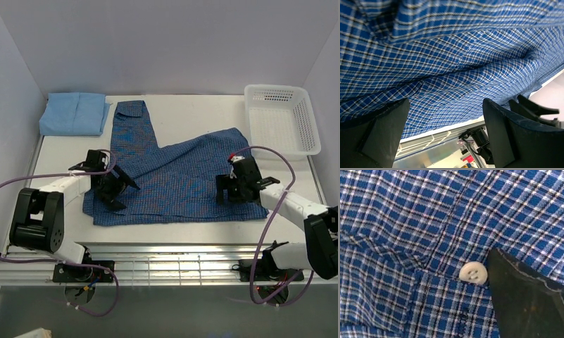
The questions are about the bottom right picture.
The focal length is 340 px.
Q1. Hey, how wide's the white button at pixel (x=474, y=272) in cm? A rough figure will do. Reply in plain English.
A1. Width-wise, the white button at pixel (x=474, y=272) comes in at 1 centimeter.

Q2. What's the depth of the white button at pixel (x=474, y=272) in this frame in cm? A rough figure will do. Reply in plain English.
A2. Relative to the camera, the white button at pixel (x=474, y=272) sits at a depth of 14 centimeters.

